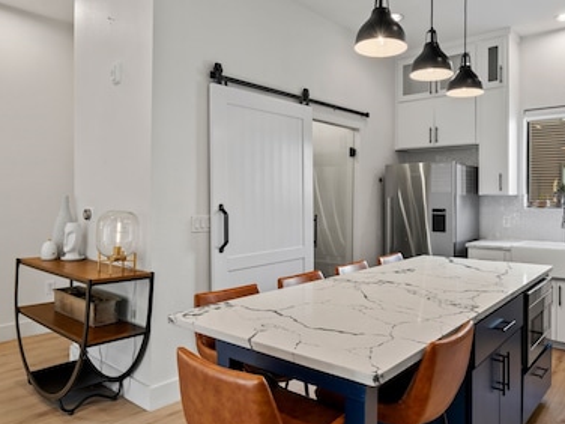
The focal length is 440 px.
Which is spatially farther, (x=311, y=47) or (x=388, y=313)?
(x=311, y=47)

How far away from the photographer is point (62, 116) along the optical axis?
15.2ft

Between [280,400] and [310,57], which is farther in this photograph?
[310,57]

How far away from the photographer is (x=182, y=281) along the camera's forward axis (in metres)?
3.08

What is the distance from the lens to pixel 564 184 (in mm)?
4088

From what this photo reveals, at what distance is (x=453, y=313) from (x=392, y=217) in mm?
2936

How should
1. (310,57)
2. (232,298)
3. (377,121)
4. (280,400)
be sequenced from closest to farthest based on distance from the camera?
(280,400) → (232,298) → (310,57) → (377,121)

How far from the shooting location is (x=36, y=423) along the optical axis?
2.83 metres

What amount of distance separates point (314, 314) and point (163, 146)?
172 centimetres

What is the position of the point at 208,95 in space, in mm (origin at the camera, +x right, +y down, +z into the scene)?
(-500, -811, 3152)

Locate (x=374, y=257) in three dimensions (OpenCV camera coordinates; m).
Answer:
(1.02, 0.50, 4.75)

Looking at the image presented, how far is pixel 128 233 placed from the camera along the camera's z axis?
301cm

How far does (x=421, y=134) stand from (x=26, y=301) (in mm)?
4233

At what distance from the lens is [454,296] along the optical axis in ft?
6.30

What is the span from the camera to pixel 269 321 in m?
1.64

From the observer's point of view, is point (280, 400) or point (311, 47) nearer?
point (280, 400)

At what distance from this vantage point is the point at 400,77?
488cm

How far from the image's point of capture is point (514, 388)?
2120 mm

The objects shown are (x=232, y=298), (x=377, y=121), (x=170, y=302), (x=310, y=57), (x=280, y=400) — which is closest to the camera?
(x=280, y=400)

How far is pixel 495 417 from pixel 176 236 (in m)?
2.12

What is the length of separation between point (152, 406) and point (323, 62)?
10.1 ft

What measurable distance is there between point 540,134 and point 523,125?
190 mm

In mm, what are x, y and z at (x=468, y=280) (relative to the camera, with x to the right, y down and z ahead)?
(989, 363, 2268)
